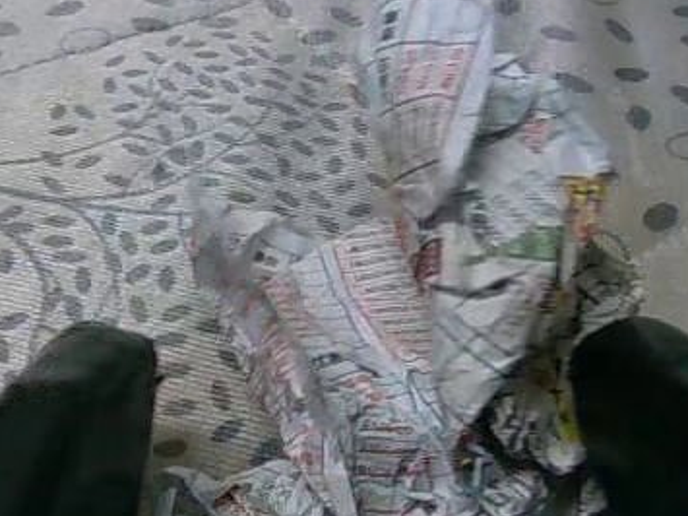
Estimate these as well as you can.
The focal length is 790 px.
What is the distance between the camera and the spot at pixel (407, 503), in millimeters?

approximately 83 millimeters

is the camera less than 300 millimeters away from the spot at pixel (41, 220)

yes

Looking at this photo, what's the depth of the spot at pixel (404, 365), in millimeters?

approximately 96 millimeters

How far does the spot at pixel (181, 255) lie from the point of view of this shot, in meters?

approximately 0.123 meters

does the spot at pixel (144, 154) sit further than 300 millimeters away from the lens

no

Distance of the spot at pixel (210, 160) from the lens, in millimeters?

approximately 138 millimeters

